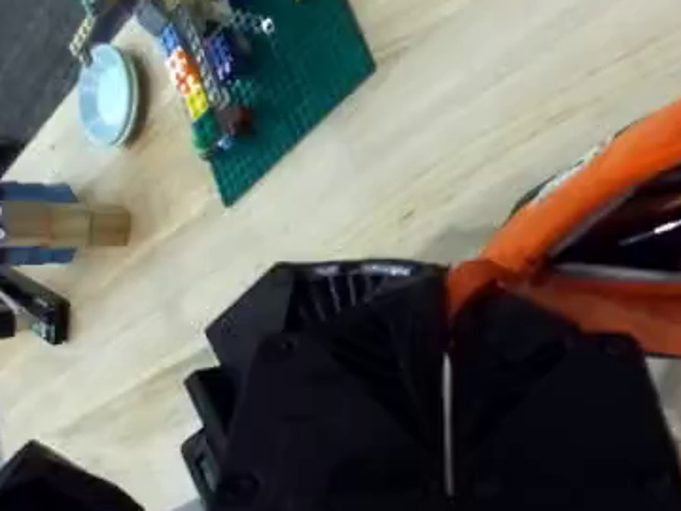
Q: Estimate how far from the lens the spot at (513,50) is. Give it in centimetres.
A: 32.4
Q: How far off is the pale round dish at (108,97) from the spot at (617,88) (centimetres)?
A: 43.6
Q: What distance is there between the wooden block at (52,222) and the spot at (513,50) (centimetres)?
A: 38.6
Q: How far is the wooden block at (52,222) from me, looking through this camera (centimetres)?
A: 55.9
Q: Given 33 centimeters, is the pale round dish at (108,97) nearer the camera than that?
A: nope
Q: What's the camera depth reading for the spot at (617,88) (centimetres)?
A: 28.7
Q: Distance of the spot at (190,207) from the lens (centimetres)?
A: 53.3
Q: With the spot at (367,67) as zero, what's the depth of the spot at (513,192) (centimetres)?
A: -6.3
